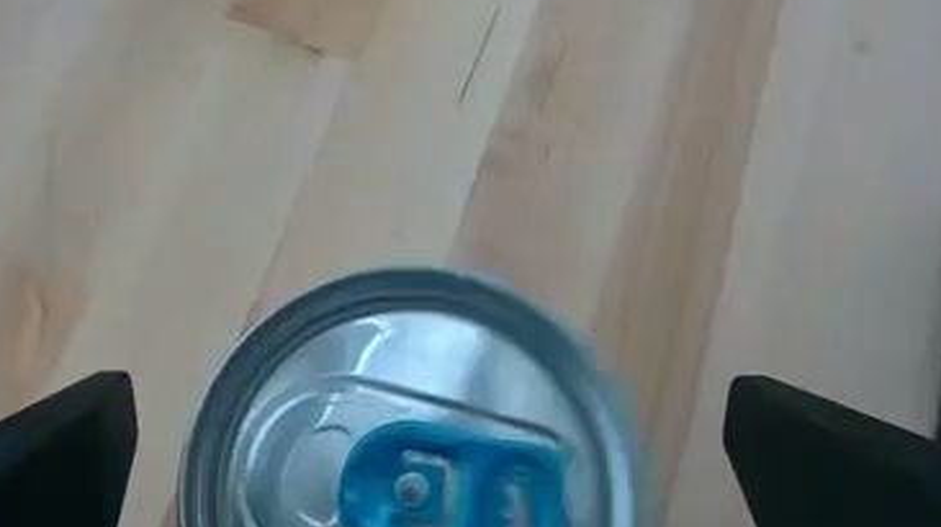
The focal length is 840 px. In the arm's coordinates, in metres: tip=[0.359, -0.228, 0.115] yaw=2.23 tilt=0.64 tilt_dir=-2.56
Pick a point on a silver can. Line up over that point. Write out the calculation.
Silver can: at (415, 479)
Where the gripper would land: (434, 410)
Error right in the image ≈ -0.005 m
Error up in the image ≈ -0.009 m
Image right, in the arm's axes = (cos(yaw), sin(yaw)) = (cos(2.23), sin(2.23)) = (-0.612, 0.790)
Image up, in the arm's axes = (-sin(yaw), cos(yaw)) = (-0.790, -0.612)
Move = error right × image right + error up × image up = -0.005 × (-0.612, 0.790) + (-0.009) × (-0.790, -0.612) = (0.010, 0.002) m
New position = tip + move = (0.359, -0.228) + (0.010, 0.002) = (0.369, -0.226) m
Length of the move = √(0.010² + 0.002²) = 0.010 m
Lined up already (within 0.02 m)? 0.010 < 0.02, so yes
